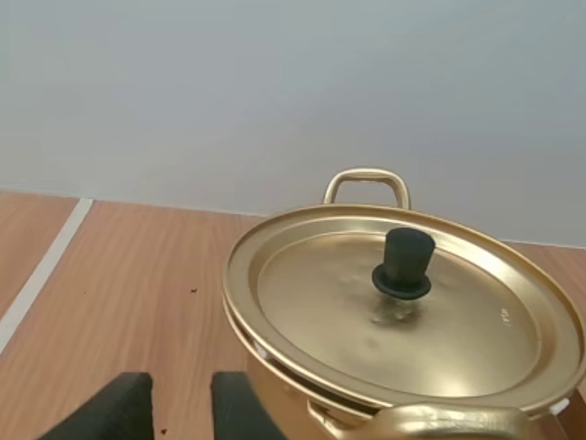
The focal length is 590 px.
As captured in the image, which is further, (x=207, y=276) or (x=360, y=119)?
(x=360, y=119)

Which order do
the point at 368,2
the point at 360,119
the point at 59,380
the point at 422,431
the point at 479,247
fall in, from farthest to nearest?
the point at 360,119 > the point at 368,2 > the point at 479,247 > the point at 59,380 > the point at 422,431

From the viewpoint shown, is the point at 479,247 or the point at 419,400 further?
the point at 479,247

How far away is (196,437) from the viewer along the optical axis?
27.9cm

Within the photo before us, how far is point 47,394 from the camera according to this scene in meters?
0.289

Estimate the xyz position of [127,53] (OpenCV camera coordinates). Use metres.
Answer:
(-0.122, -0.122, 0.427)

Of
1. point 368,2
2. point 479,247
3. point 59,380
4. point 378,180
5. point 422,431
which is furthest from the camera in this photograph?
point 368,2

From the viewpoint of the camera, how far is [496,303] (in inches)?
11.23

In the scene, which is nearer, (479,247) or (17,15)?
(479,247)

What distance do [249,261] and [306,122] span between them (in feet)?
0.633

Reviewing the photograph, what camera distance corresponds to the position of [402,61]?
1.420 ft

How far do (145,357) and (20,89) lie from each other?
247 mm

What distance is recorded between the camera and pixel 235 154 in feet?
1.537

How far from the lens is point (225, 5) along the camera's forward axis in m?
0.411

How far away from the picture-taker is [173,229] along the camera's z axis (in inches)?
17.97

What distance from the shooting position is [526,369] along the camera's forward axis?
246 mm

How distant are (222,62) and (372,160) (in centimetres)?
13.9

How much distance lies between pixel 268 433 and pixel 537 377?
0.592ft

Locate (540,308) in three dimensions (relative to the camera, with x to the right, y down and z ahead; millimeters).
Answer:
(118, 43, 289)

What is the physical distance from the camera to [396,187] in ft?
1.213

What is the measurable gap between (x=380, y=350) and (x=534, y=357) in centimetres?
6.8

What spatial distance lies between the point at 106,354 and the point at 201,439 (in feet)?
0.262

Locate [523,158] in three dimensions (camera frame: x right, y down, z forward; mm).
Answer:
(178, -47, 472)
